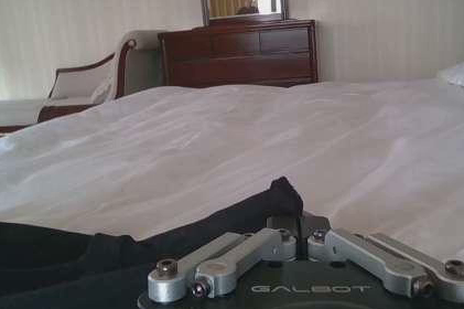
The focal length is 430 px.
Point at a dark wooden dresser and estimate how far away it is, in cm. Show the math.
Position in the image: (273, 52)
Endpoints: (162, 59), (315, 52)
Size in the image = sqrt((315 - 162)^2 + (59 - 52)^2) = 153 px
Actual size: about 115.1 cm
Distance = focal length * actual size / size in the image = 430 * 115.1 / 153 = 323.5 cm
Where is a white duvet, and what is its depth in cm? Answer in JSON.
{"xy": [420, 162], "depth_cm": 61.6}
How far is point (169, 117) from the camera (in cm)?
111.0
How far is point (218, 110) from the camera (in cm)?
112.5
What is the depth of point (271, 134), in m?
0.856
